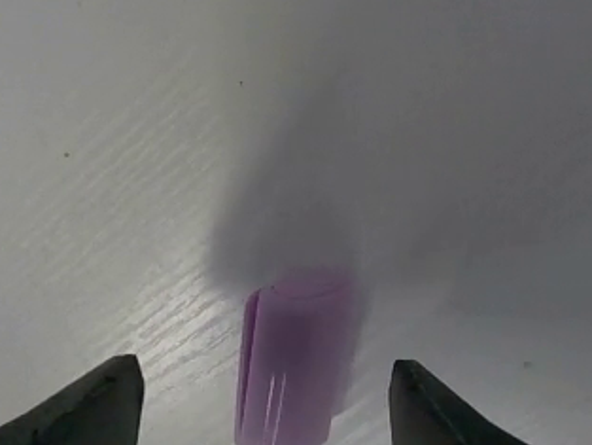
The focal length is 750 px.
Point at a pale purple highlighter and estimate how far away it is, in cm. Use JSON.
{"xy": [297, 338], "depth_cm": 16.8}
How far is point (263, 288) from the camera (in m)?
0.17
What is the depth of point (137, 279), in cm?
18.2
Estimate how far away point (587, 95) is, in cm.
14.8
